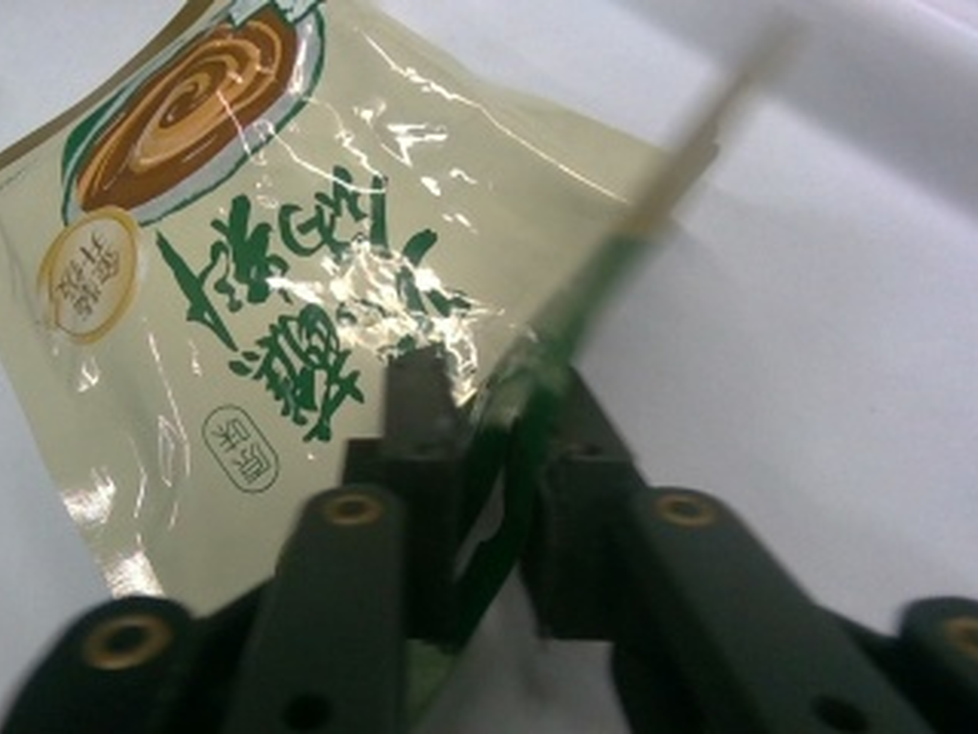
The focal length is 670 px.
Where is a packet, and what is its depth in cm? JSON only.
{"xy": [297, 206], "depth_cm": 13.0}
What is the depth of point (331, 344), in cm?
12.1
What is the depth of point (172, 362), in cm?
12.6
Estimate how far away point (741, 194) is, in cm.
12.8
